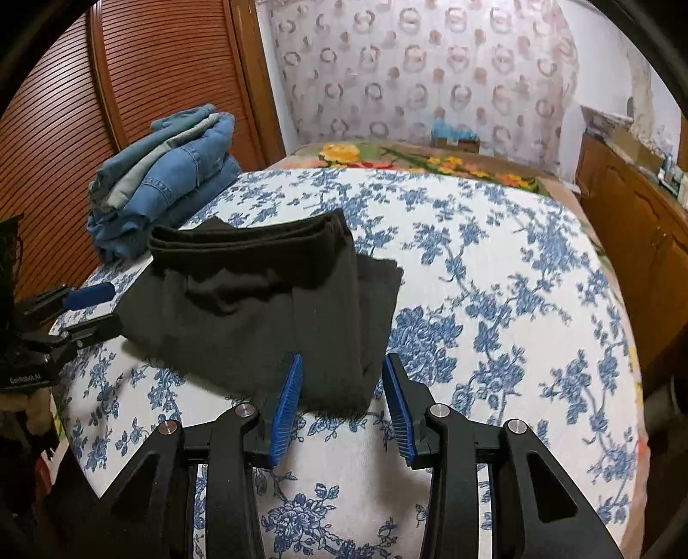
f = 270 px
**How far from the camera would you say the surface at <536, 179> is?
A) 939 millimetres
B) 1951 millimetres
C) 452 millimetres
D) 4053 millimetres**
A) 939 millimetres

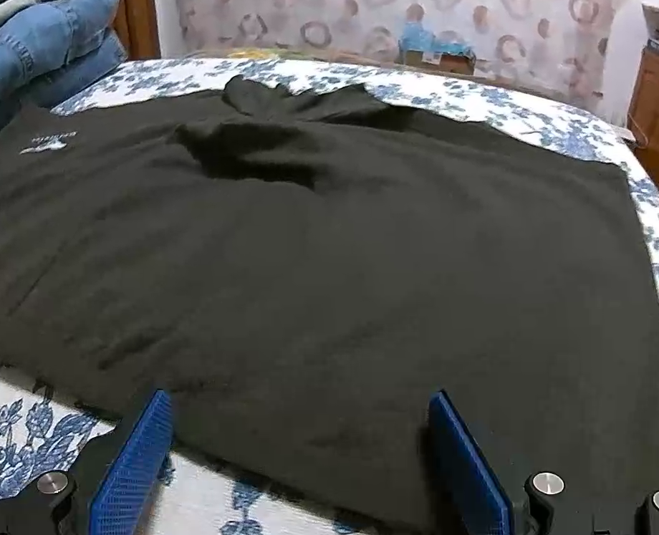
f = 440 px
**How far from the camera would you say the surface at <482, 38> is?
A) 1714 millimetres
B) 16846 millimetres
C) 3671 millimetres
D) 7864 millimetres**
A) 1714 millimetres

